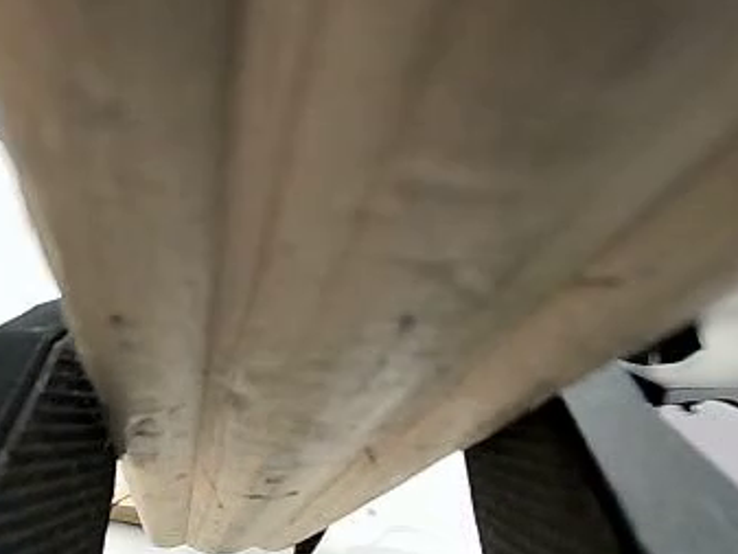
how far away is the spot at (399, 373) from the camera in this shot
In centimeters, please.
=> About 6.6 centimeters
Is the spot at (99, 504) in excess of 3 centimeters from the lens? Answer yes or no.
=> Yes
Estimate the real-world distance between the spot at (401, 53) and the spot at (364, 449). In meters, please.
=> About 0.048 meters
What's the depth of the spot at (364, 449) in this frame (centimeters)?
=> About 7.8 centimeters
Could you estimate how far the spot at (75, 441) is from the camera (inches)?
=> About 2.6 inches
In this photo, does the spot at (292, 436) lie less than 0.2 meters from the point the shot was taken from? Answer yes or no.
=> Yes
